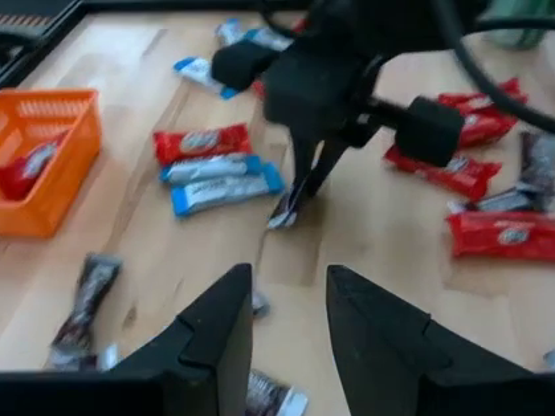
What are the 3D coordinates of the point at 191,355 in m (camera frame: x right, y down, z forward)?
(-0.013, 0.021, 0.061)

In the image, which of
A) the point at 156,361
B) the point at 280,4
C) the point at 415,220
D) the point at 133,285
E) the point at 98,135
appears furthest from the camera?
the point at 280,4

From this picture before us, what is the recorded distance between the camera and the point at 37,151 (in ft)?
1.272

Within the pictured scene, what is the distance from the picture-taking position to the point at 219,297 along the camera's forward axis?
0.084 meters

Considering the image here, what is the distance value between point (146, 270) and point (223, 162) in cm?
11.8

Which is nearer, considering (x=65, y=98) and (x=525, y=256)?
(x=525, y=256)

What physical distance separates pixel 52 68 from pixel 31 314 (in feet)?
1.236

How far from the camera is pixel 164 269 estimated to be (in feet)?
1.091

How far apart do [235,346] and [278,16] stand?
600 mm

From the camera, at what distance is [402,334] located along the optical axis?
7.0 cm

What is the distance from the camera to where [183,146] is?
39.8 centimetres

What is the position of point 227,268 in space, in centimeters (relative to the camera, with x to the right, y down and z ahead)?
(-3.9, 4.7, 33.1)

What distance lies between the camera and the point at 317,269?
32.6cm

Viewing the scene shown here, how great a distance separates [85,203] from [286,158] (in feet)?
0.629

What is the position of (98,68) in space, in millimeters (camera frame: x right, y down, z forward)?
(-233, -182, 542)

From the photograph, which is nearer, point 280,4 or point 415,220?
point 415,220

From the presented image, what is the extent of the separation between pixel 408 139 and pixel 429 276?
0.102 metres

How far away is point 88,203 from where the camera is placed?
0.384m

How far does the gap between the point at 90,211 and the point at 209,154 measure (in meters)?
0.120

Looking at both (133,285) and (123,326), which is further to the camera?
(133,285)

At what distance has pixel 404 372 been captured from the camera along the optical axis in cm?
6.5

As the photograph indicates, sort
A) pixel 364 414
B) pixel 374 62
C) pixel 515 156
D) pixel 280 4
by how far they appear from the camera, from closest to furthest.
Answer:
pixel 364 414
pixel 374 62
pixel 515 156
pixel 280 4

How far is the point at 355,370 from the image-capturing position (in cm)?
8.6
